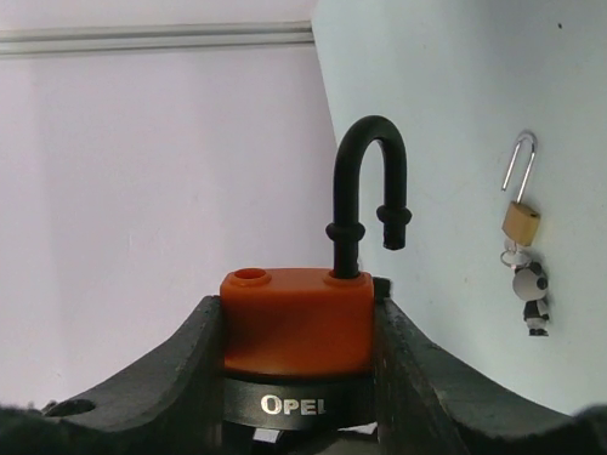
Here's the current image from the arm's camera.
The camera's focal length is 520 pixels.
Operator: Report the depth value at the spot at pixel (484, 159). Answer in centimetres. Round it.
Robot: 46 cm.
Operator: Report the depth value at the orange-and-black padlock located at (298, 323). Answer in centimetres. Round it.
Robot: 14 cm.
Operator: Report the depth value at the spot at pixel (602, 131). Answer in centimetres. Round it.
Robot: 34 cm.
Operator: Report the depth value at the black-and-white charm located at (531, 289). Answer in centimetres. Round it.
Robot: 40 cm.
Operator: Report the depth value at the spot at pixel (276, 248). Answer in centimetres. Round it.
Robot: 83 cm.
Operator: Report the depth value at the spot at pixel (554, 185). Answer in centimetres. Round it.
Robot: 38 cm.
